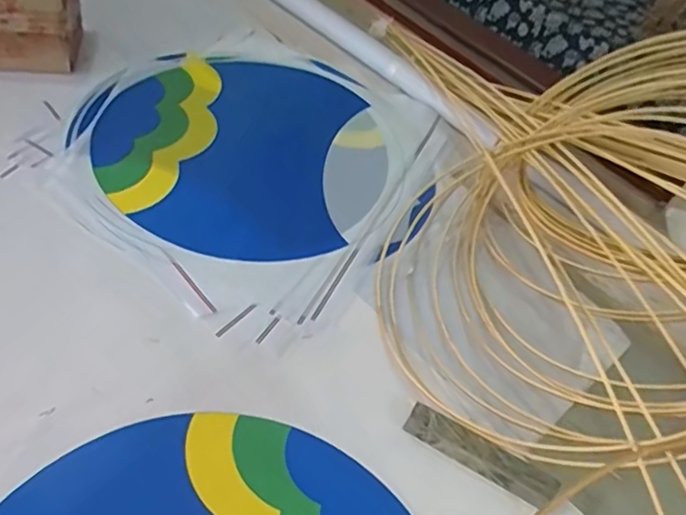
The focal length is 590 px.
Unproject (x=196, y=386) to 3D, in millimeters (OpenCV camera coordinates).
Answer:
(-169, 149, 665)

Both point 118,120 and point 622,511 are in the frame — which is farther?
point 118,120

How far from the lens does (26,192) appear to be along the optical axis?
0.82m

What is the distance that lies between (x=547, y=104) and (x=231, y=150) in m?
0.55

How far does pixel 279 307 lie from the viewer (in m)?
0.77

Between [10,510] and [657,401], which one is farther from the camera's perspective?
[657,401]

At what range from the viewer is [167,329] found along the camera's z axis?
2.294 feet

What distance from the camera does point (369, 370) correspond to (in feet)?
2.42

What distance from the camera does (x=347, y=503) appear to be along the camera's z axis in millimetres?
637

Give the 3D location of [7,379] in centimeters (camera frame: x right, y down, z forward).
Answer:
(-37.7, 13.8, 63.9)

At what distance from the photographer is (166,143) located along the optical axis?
952 mm

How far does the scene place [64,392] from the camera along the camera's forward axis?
0.64m

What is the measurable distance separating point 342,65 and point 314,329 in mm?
648

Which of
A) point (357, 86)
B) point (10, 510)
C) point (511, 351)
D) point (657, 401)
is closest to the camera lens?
point (10, 510)

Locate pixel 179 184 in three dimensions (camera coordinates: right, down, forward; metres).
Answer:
(-0.250, -0.111, 0.890)

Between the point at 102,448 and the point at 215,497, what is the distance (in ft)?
0.43

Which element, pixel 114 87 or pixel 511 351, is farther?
pixel 114 87

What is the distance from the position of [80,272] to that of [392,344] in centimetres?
40.8

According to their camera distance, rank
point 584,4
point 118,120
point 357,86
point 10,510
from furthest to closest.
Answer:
point 584,4 > point 357,86 > point 118,120 > point 10,510

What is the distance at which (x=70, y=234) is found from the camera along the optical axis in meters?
0.77

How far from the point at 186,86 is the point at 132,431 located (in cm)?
65.4

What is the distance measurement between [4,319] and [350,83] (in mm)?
752

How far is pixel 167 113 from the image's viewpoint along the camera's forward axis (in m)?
1.00
